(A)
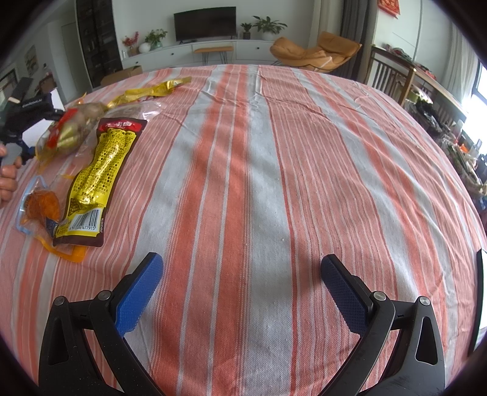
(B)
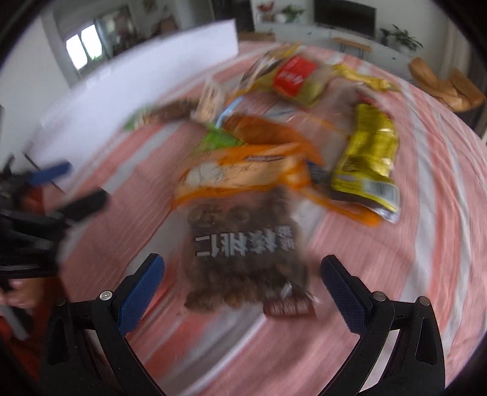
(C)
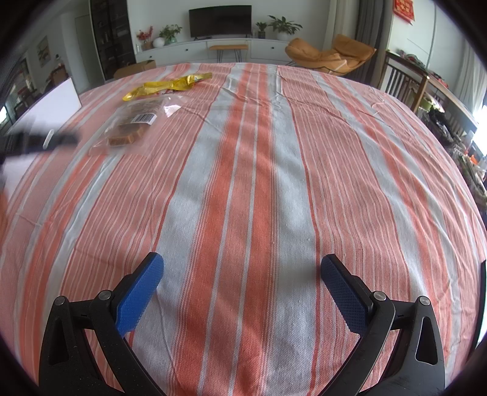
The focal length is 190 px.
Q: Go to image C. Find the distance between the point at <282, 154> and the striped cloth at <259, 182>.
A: Approx. 0.044 m.
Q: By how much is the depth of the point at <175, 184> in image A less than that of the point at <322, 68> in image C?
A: 1.048 m.
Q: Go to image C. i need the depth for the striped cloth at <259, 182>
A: Approx. 0.150 m.
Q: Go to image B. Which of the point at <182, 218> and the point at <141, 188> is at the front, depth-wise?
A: The point at <182, 218>.
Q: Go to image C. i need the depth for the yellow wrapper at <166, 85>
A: Approx. 0.265 m.
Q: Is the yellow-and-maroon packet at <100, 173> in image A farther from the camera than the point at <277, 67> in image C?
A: No.
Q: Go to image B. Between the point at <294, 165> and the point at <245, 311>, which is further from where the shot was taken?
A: The point at <294, 165>.
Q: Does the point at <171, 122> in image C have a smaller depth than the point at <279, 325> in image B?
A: No.
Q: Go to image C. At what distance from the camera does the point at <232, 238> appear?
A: Approx. 0.122 m.
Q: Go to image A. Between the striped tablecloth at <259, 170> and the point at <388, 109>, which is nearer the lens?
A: The striped tablecloth at <259, 170>.
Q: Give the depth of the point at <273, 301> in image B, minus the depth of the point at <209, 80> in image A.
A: -0.215 m.
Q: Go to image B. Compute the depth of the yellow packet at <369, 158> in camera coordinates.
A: Approx. 0.124 m.
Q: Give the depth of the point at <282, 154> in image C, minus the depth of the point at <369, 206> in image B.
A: 0.060 m.
